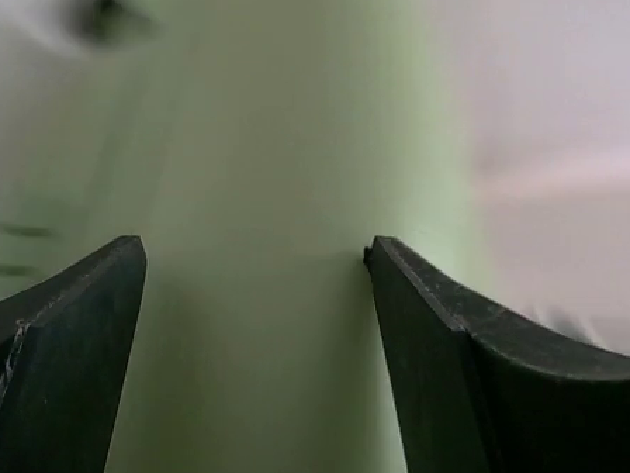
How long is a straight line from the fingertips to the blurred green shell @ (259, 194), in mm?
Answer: Roughly 26 millimetres.
